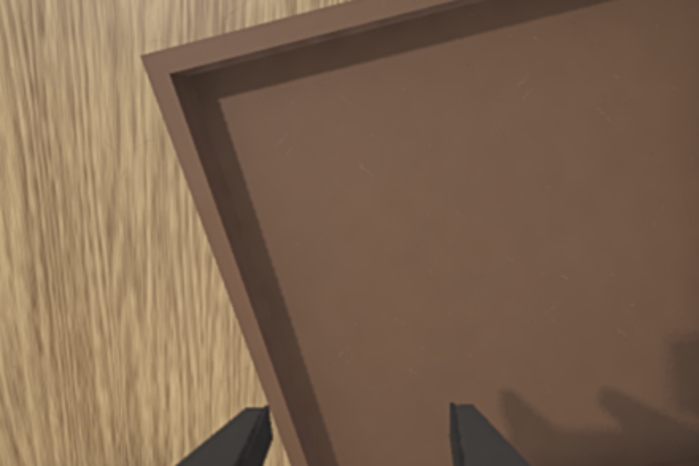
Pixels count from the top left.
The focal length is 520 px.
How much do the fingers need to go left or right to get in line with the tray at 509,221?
I'd say 5.5 centimetres right.

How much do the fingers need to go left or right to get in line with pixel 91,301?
I'd say 13.5 centimetres left.

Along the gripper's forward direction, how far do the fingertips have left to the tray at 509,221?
13.0 centimetres more.

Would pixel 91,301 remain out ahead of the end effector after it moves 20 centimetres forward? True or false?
false

